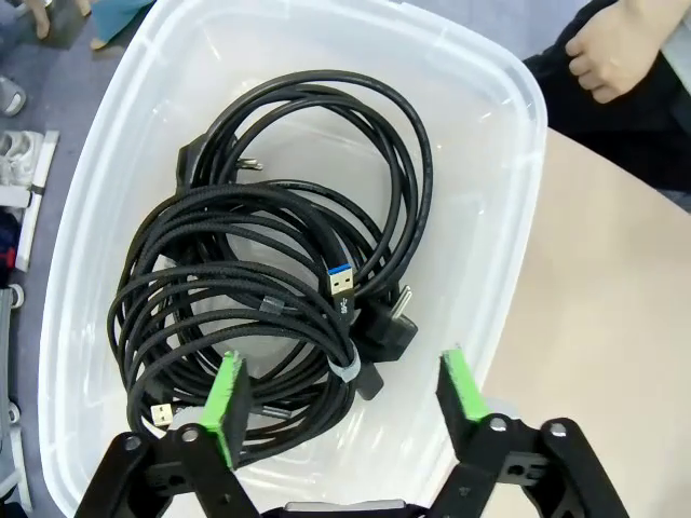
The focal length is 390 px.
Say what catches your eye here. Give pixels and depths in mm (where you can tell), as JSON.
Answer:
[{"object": "small gold-tipped plug", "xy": [162, 413], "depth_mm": 205}, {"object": "chunky round-pin plug", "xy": [391, 322], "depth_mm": 224}, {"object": "clear plastic tub", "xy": [507, 119]}, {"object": "cables", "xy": [270, 259]}, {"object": "blue-tipped flat plug", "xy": [341, 283], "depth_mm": 195}]

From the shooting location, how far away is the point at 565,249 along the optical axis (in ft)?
0.965

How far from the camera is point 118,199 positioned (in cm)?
18.3

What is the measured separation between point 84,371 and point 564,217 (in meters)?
0.367

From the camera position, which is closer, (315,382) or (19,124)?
(315,382)

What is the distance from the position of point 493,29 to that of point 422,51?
1323 millimetres

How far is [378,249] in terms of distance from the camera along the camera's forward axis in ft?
0.795

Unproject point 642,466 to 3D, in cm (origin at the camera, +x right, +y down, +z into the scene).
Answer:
(34.9, 23.5, 31.8)

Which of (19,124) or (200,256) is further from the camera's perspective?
(19,124)

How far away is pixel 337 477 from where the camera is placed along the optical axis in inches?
11.26

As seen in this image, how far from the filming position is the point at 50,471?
0.508ft

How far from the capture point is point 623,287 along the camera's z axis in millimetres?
300

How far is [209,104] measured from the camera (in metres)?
0.241

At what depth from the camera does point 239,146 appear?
0.697 ft

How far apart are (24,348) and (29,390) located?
17.2 centimetres

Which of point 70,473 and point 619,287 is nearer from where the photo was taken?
point 70,473

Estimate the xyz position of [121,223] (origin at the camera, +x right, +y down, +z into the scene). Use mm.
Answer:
(-126, -24, 195)

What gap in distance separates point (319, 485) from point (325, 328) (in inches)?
7.31
